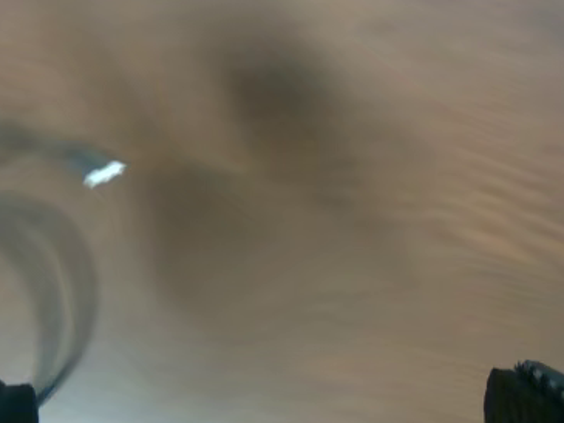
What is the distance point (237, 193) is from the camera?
12.61 inches

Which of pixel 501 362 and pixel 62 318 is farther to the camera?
pixel 501 362

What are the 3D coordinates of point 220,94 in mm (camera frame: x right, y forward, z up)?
(-41, 334, 77)

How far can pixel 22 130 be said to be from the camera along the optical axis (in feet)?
0.971

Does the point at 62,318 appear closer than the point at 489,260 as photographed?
Yes

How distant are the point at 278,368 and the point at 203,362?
46 mm

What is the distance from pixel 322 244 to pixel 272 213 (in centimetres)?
3.8

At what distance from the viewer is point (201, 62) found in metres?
0.336

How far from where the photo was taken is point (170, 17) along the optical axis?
338 mm

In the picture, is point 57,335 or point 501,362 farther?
point 501,362

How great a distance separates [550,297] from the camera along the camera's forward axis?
0.360 meters

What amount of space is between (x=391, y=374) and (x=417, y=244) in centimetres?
8.7

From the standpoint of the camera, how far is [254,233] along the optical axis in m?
0.317

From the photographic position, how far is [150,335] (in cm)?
28.7

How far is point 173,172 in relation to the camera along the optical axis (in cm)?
31.3

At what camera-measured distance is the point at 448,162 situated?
365 millimetres

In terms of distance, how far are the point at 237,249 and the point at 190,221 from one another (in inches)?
1.32

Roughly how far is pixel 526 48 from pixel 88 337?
15.23 inches

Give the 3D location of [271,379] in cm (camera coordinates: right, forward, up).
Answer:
(-0.7, 29.8, -10.1)

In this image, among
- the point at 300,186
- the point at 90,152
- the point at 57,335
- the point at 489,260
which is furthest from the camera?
the point at 489,260

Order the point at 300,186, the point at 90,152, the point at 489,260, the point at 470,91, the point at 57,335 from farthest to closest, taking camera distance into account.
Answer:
the point at 470,91 > the point at 489,260 > the point at 300,186 > the point at 90,152 > the point at 57,335

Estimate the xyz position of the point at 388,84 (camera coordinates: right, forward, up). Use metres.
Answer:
(0.077, 0.368, 0.092)

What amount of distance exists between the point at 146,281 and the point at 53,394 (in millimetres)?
79
